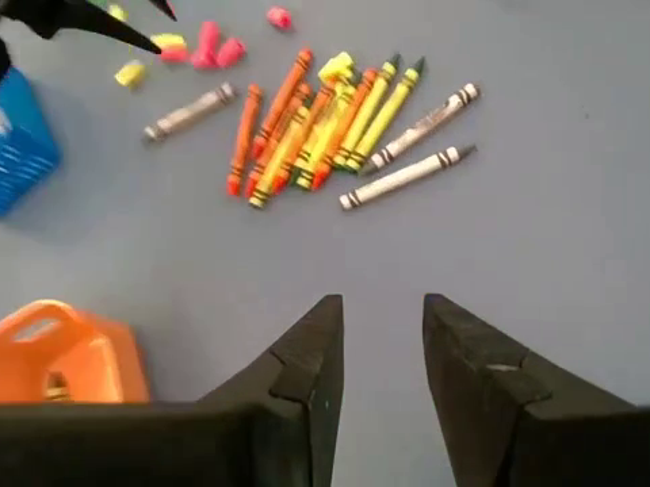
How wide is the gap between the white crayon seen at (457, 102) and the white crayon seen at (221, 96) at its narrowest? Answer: approx. 0.13 m
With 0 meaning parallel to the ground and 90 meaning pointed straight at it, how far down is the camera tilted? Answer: approx. 64°
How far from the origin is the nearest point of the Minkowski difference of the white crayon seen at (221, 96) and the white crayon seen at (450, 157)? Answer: approx. 0.13 m
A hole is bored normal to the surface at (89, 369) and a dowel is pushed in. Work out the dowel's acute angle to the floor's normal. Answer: approx. 2°
